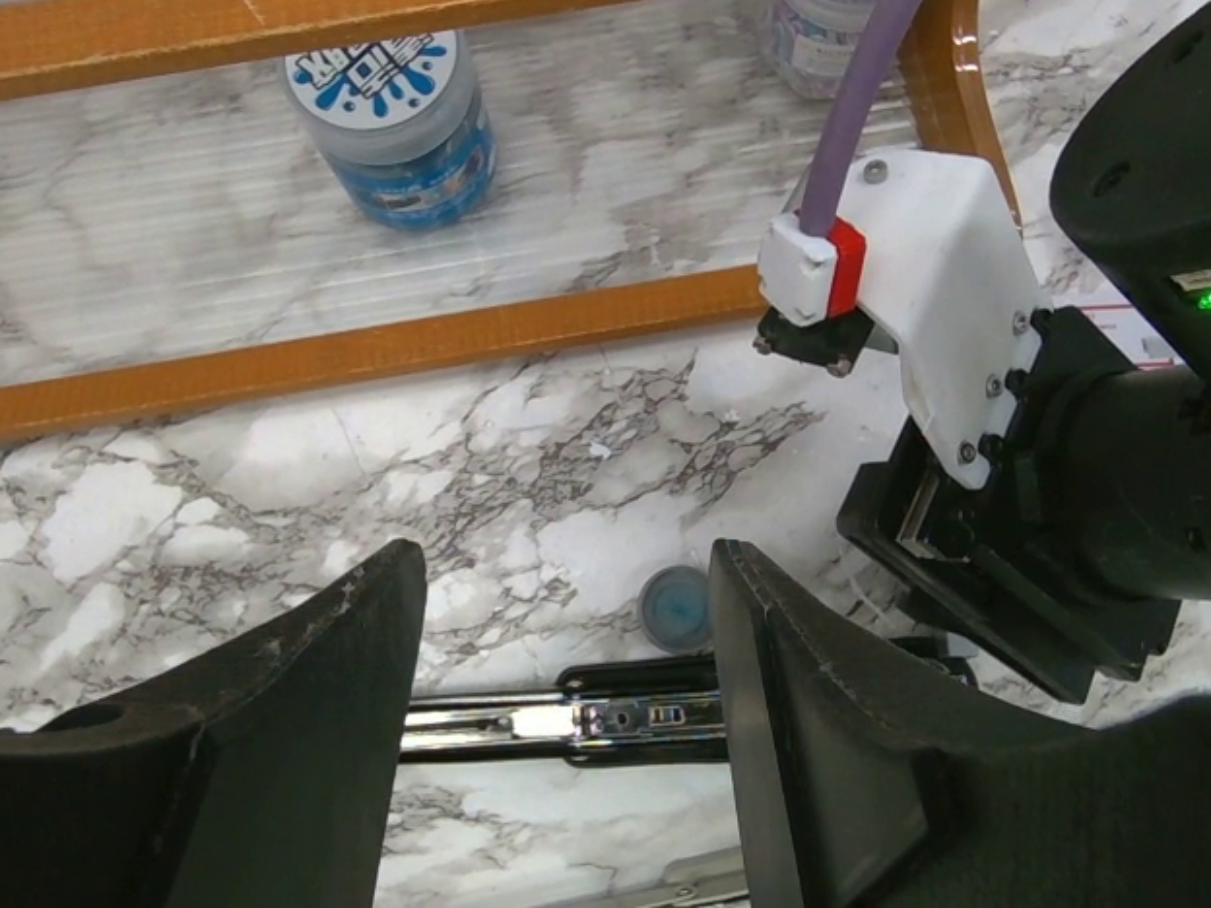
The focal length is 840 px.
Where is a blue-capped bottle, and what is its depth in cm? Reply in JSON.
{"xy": [383, 94], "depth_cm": 28.0}
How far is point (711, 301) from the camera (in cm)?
32.8
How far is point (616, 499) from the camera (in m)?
0.337
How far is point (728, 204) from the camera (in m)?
0.360
